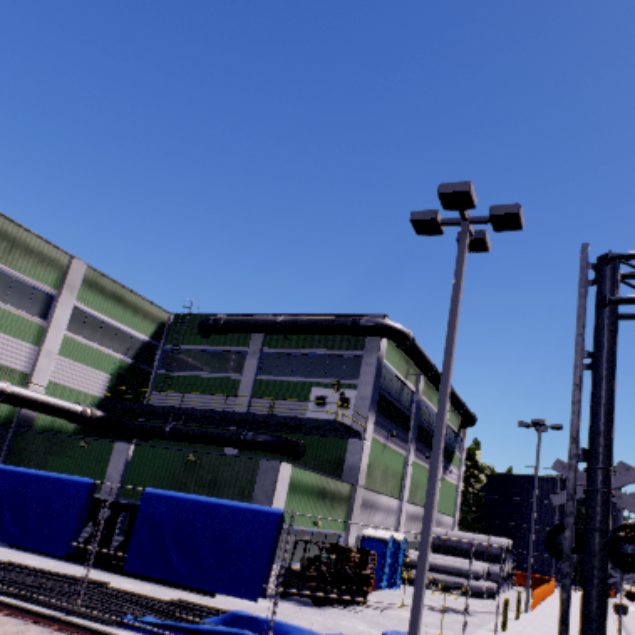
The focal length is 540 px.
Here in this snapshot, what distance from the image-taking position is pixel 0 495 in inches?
618

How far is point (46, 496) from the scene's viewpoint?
1489 centimetres

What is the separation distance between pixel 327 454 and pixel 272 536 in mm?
18476

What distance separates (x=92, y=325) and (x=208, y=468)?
1505 cm

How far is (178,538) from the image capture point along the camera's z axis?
41.2ft

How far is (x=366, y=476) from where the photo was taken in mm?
29412

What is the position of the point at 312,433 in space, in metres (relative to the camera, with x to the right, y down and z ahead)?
(-0.11, 6.73, 30.27)

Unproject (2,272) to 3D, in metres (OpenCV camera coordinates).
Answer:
(-15.54, -1.99, 29.69)

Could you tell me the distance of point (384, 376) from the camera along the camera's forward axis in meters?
32.2

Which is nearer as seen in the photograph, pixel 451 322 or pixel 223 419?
pixel 451 322

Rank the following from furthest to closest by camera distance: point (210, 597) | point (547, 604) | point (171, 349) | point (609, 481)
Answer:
point (171, 349)
point (547, 604)
point (210, 597)
point (609, 481)

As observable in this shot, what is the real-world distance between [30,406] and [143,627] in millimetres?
19774

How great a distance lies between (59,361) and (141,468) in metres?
10.5

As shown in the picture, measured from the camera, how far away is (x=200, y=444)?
33.8 meters

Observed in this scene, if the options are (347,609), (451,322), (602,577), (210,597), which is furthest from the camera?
(347,609)

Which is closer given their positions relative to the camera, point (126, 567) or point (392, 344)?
point (126, 567)

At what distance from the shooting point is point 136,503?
24.2 m

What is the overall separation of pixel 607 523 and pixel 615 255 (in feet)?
16.6

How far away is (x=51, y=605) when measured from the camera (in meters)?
13.5

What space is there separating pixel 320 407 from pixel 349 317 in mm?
5776

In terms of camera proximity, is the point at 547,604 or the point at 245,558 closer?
the point at 245,558

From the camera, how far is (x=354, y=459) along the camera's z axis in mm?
28523

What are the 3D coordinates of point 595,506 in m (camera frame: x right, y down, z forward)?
(4.87, 3.31, 8.50)
